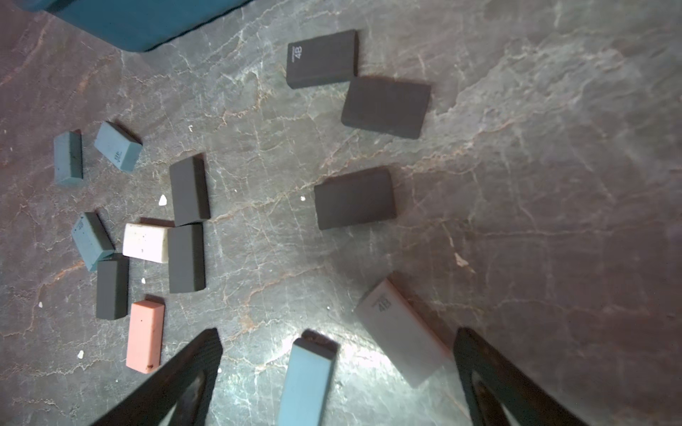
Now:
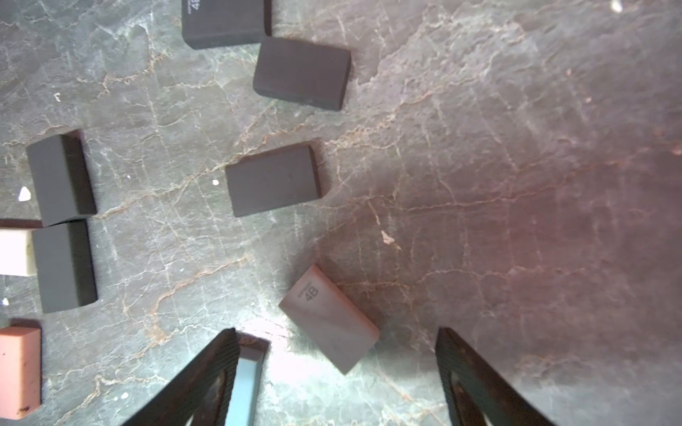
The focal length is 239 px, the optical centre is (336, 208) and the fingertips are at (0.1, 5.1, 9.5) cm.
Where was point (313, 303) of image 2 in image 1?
[385, 314]
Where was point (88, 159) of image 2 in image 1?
[208, 175]
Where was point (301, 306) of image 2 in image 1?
[374, 316]
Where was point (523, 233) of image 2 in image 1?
[622, 269]
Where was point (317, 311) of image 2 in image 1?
[388, 322]
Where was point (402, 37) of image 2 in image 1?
[482, 69]
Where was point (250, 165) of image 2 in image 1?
[335, 185]
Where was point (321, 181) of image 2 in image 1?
[397, 202]
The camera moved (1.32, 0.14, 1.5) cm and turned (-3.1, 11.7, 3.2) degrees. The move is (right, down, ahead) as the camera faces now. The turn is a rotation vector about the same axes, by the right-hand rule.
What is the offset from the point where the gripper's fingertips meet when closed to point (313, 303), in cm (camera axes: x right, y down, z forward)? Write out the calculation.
In image 1: (385, 314)
Lens distortion: small
Without the rotation = (385, 314) rotated by (3.1, -11.7, -3.2) degrees = (340, 295)
Parallax in x = 340 − 313 = 27 px
Pixels from centre = 340 − 336 = 4 px
Depth = (focal length × move right − pixels from centre × move ahead) / parallax = (239 × 1.32 − 4 × 1.5) / 27 = (315.48 − 6) / 27 = 309.48 / 27 = 11.5 cm
Right of the camera ≈ -1.1 cm
Down from the camera ≈ 4.2 cm
From the fingertips = (right, down, depth) − fingertips = (-1.1, 4.2, 11.5) − (0.1, 5.1, 9.5) = (-1.2, -0.9, 2.0) cm
Between the fingers? no
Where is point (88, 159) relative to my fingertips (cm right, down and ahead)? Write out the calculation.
In image 1: (208, 175)
Lens distortion: small
Without the rotation = (208, 175) rotated by (3.1, -11.7, -3.2) degrees = (132, 166)
Parallax in x = 132 − 88 = 44 px
Pixels from centre = 132 − 336 = -204 px
Depth = (focal length × move right − pixels from centre × move ahead) / parallax = (239 × 1.32 − (-204) × 1.5) / 44 = (315.48 − (-306)) / 44 = 621.48 / 44 = 14.1 cm
Right of the camera ≈ -14.7 cm
Down from the camera ≈ -2.7 cm
From the fingertips = (right, down, depth) − fingertips = (-14.7, -2.7, 14.1) − (0.1, 5.1, 9.5) = (-14.8, -7.8, 4.6) cm
Between the fingers? no
